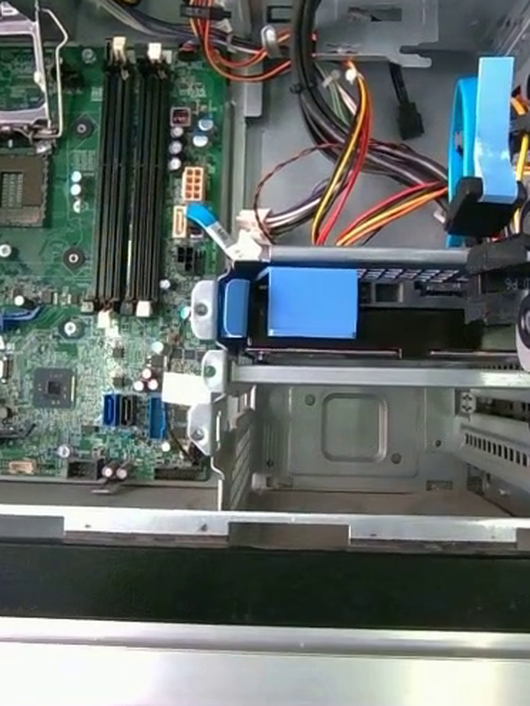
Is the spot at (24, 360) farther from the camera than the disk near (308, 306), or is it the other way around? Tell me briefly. The spot at (24, 360) is further away.
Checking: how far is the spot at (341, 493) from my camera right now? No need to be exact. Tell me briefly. Maybe 12 in.
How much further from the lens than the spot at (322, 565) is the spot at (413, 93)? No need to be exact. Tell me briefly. Roughly 7 in.
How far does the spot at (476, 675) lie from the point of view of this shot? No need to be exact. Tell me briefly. 12 in, roughly.
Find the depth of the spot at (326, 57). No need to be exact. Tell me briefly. The spot at (326, 57) sits about 10 in away.
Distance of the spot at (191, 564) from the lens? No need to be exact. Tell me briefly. Its depth is about 6 in.
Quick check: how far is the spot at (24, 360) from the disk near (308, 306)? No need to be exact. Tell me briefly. The distance is about 8 in.
